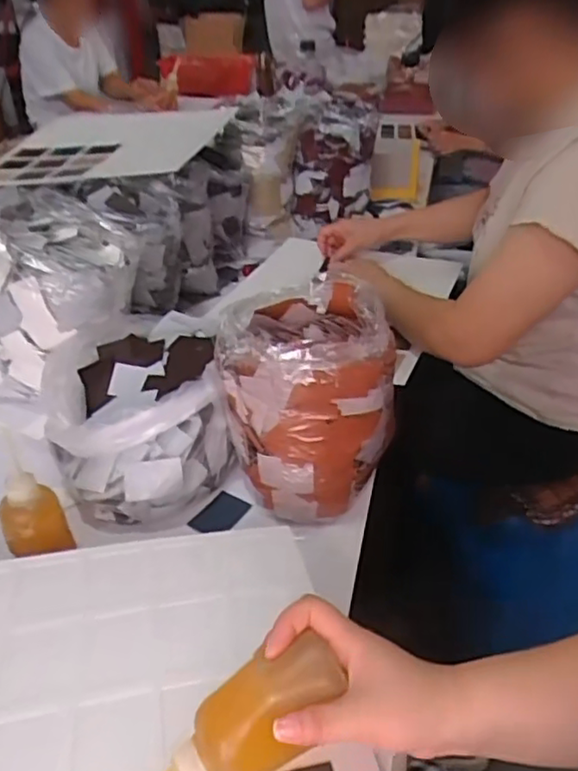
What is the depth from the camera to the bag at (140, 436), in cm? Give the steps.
Edges: (162, 319), (162, 524)
Actual size parallel to the image plane ≈ 26.1 cm
Apparent size = 524 - 319 = 205 px
Focal length ≈ 640 px
Depth = focal length × actual size / apparent size = 640 × 26.1 / 205 = 81.5 cm
